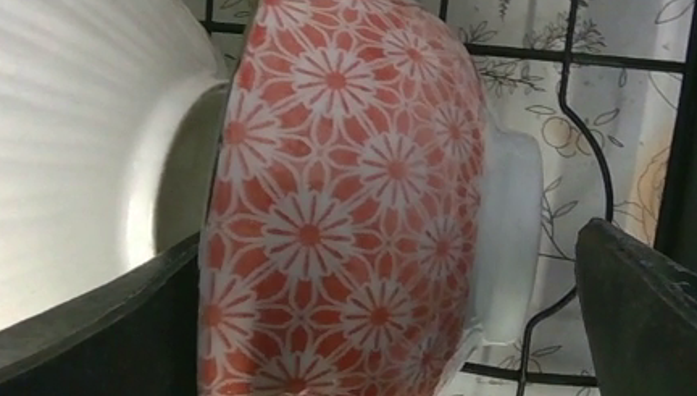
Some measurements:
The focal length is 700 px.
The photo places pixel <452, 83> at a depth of 129 millimetres.
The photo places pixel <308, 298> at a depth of 112 millimetres.
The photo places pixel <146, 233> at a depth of 143 millimetres.
